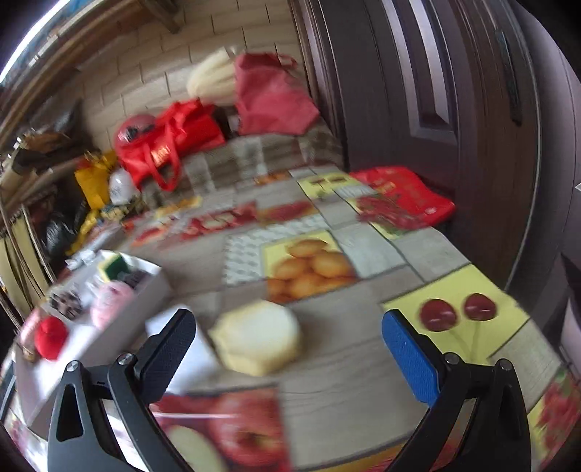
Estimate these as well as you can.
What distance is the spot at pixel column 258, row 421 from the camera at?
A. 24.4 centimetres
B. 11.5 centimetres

B.

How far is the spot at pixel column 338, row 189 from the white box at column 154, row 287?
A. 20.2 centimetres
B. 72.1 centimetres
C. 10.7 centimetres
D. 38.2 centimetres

D.

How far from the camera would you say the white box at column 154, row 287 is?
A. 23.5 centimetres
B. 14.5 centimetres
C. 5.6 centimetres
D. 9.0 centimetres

A.

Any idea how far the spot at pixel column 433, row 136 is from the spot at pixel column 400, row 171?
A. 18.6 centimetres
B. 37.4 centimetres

A.

